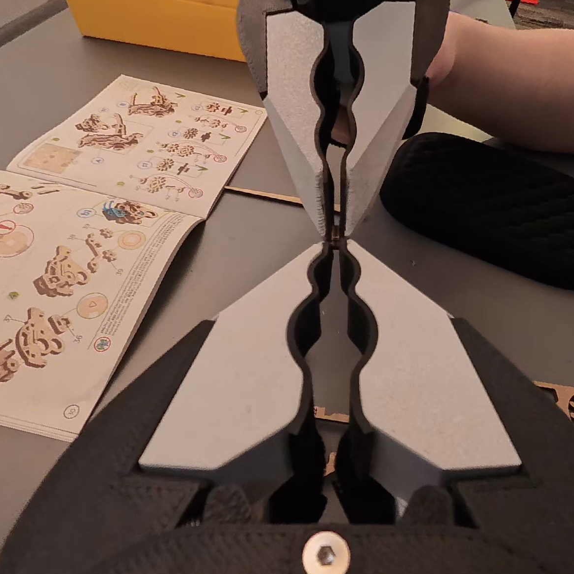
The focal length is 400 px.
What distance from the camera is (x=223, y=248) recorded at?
0.881ft

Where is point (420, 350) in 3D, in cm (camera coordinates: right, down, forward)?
(3.0, 1.4, 8.4)

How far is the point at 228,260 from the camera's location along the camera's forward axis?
262 mm

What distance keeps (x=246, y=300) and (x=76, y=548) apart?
59 mm

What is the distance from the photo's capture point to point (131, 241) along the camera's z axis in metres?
0.25

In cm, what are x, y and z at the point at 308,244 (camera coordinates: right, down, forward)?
(1.8, -2.9, 27.4)

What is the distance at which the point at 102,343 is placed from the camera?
0.22 m

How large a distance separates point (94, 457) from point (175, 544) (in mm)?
25

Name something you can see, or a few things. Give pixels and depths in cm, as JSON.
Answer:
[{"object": "open instruction booklet", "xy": [44, 242], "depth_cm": 24.6}]

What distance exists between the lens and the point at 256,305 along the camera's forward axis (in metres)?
0.10

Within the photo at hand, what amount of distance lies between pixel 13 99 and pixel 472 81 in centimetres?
37.1

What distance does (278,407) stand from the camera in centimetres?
7.5

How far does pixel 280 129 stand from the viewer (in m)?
0.16

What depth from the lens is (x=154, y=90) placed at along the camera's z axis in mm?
379

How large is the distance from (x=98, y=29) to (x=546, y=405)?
506 millimetres
